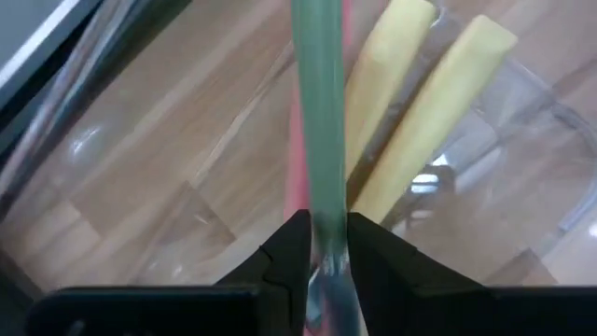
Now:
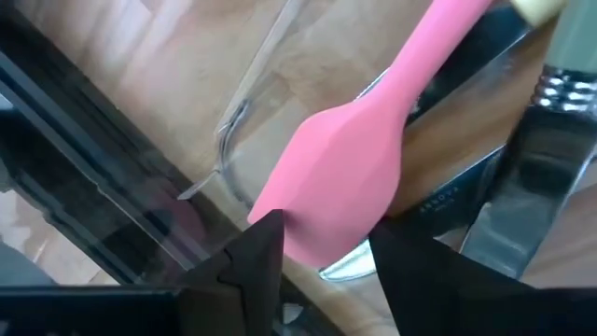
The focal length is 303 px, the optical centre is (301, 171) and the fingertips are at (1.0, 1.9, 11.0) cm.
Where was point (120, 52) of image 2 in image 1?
[64, 262]
